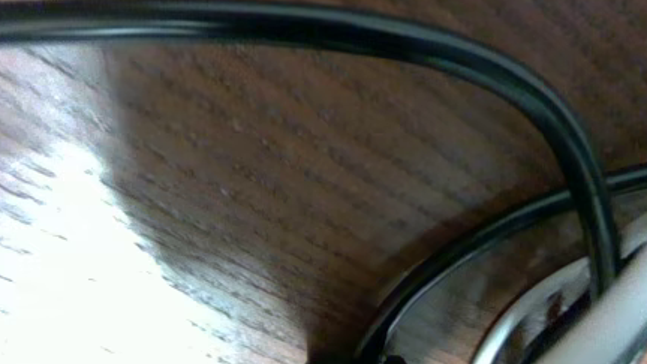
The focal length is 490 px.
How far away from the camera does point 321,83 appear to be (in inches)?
2.61

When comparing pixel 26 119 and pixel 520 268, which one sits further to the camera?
pixel 520 268

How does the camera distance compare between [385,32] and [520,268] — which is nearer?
[385,32]

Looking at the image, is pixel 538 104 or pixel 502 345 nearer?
pixel 538 104

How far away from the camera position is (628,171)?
76 mm

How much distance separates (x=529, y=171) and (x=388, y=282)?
3.0 centimetres

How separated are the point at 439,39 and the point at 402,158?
0.70 inches

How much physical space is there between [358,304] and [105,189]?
0.147 feet

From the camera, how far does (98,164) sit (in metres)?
0.069

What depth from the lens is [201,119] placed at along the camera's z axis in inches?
2.64

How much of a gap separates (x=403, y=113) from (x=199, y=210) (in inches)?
1.30

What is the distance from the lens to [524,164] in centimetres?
7.4

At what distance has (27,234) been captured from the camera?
7.3cm

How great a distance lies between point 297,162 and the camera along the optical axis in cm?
7.1

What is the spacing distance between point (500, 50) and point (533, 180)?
0.072 ft

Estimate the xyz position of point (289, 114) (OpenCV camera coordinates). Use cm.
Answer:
(-0.5, -0.9, 6.8)

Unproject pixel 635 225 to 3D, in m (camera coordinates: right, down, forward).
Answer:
(0.053, 0.007, 0.079)

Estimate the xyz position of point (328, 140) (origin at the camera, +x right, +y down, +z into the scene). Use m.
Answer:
(0.001, -0.006, 0.070)

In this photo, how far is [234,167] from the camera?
0.071 meters

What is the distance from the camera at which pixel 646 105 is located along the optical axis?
72 mm

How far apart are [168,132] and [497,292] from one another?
64 millimetres
